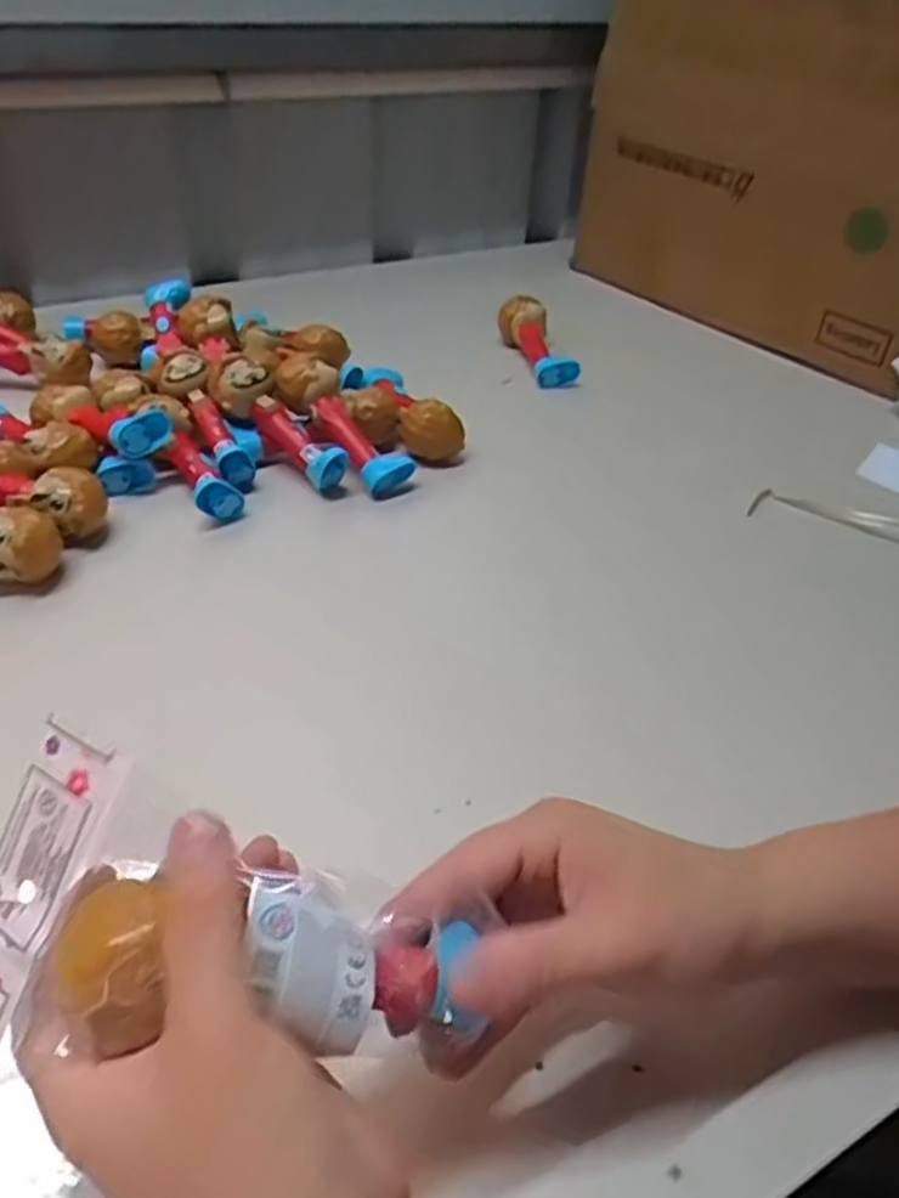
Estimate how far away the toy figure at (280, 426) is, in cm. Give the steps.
Edges: (218, 362), (337, 488)
Physical size ≈ 12.4 cm
Size in pixels = √((337 − 218)² + (488 − 362)²) = 173 px
Focal length ≈ 870 px
Depth = focal length × physical size ÷ size in pixels = 870 × 12.4 ÷ 173 = 62.4 cm
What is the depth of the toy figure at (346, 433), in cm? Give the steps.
Edges: (286, 355), (401, 487)
Physical size ≈ 12.8 cm
Size in pixels = √((401 − 286)² + (487 − 355)²) = 175 px
Depth = focal length × physical size ÷ size in pixels = 870 × 12.8 ÷ 175 = 63.6 cm
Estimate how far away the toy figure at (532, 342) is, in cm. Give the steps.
Edges: (511, 297), (567, 388)
Physical size ≈ 9.9 cm
Size in pixels = √((567 − 511)² + (388 − 297)²) = 107 px
Depth = focal length × physical size ÷ size in pixels = 870 × 9.9 ÷ 107 = 80.5 cm
